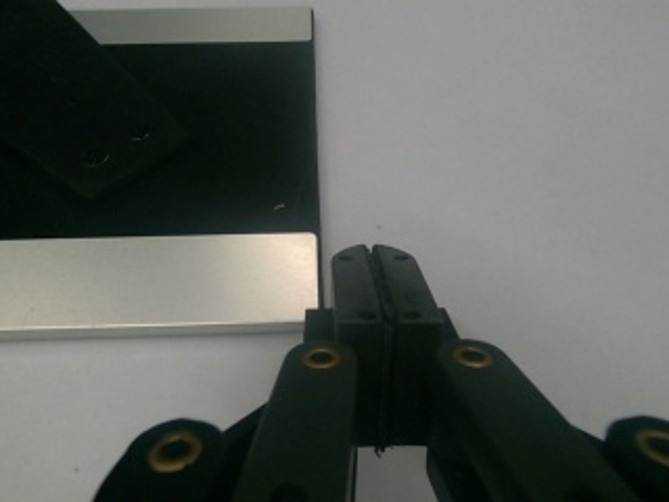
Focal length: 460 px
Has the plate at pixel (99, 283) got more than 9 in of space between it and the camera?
No
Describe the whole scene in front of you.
A plain, pale surface fills most of the view, and my black two-fingered gripper reaches in from the bottom with its fingers closed. At the upper left lies a flat black panel with silver strips along two edges, and a dark bar with two round fasteners or holes extends over it at an angle. The lighting is rather dim, and I'm not holding anything visible.
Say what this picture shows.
My closed black gripper is over a pale surface, next to a flat black panel with silver strips along two of its edges.
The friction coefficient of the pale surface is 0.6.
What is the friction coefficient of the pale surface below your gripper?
The pale surface has a friction coefficient of 0.6.
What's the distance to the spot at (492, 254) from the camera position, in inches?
5.5 in
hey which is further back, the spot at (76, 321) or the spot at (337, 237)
The spot at (337, 237)
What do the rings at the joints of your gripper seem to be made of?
Brass or a similar metal
